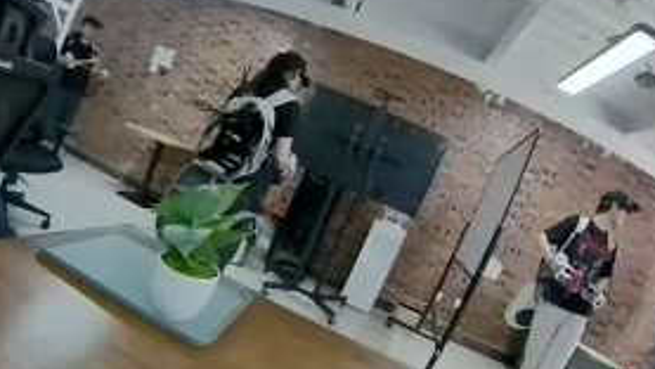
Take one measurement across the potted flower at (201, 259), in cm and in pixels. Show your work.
True size ≈ 18.9 cm
Edge pixels: (196, 313), (208, 186)
Size in the image = sqrt((208 - 196)^2 + (313 - 186)^2) = 128 px
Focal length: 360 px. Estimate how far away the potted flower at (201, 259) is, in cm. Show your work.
Distance = focal length * true size / size in the image = 360 * 18.9 / 128 = 53.2 cm
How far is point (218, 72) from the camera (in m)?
3.69
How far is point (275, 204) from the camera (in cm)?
328.5
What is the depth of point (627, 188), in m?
3.15
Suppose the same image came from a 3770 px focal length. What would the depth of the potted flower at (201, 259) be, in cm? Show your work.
Distance = focal length * true size / size in the image = 3770 * 18.9 / 128 = 556.7 cm
